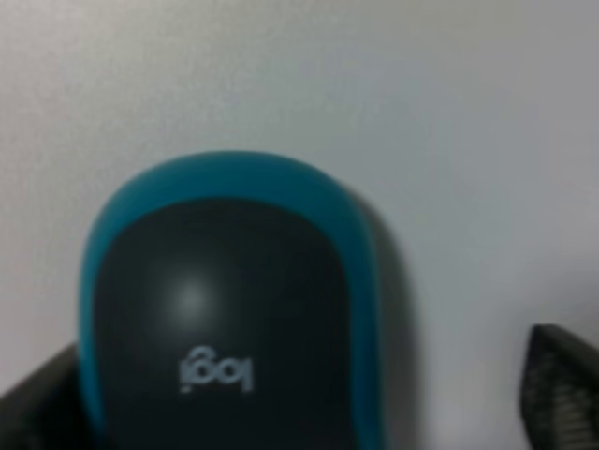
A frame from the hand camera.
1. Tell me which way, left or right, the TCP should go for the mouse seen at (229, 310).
Left
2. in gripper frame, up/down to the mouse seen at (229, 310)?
2.9 cm up
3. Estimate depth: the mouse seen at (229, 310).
Around 8.6 cm
